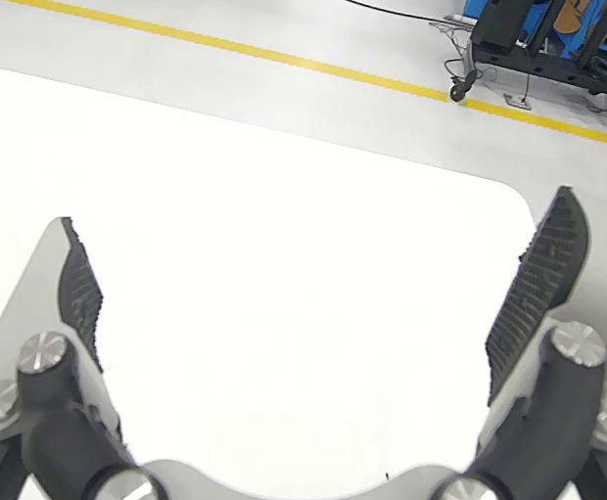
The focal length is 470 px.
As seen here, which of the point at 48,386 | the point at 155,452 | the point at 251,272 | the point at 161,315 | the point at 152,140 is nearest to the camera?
the point at 48,386

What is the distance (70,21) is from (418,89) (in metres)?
1.602

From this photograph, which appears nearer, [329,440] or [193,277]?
[329,440]

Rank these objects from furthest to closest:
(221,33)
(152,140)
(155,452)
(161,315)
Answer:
1. (221,33)
2. (152,140)
3. (161,315)
4. (155,452)

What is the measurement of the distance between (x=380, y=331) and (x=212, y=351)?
0.406 ft

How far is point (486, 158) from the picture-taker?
1822 millimetres

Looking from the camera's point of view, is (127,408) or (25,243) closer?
(127,408)

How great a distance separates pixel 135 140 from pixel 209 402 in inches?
10.11

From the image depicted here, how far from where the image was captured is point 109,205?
1.228ft

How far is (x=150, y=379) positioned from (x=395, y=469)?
159 millimetres

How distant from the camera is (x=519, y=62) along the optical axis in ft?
7.042

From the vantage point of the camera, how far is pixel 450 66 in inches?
92.58

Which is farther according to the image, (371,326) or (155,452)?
(371,326)

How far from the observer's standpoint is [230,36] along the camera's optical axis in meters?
2.094

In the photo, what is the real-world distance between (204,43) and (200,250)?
191.9 centimetres

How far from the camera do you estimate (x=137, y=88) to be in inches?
67.44

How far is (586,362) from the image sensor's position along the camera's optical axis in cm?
7.6

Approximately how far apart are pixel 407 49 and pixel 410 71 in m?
0.247

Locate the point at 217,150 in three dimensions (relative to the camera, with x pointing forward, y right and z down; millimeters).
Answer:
(444, -80, -98)

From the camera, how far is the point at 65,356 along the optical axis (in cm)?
8.2

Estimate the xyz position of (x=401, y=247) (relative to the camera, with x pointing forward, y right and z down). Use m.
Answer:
(0.415, 0.087, -0.004)

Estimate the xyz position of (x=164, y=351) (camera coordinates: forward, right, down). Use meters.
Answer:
(0.312, -0.089, 0.066)

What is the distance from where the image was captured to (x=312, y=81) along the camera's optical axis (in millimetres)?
1977
